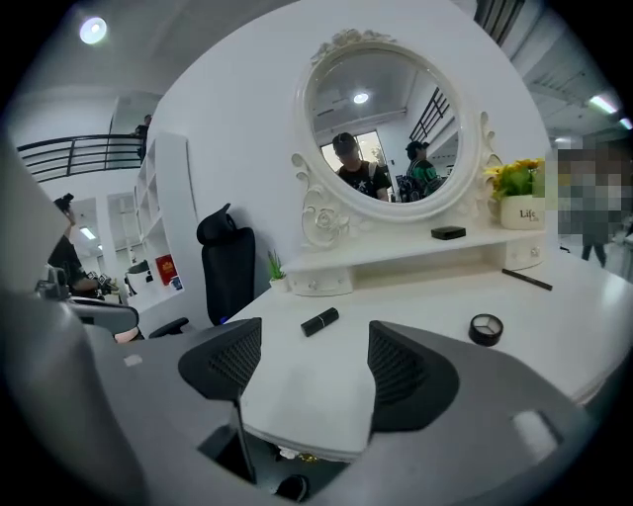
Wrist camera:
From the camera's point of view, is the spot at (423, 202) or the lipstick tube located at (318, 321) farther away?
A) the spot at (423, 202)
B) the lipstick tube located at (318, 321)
A
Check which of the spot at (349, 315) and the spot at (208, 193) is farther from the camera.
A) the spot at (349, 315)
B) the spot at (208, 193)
B
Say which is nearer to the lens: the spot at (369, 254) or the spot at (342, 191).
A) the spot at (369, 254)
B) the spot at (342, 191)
A
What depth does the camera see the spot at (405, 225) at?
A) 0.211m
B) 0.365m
B
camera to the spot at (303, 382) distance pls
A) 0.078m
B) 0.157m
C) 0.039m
B
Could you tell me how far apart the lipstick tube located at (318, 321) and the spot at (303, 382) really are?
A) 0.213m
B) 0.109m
B
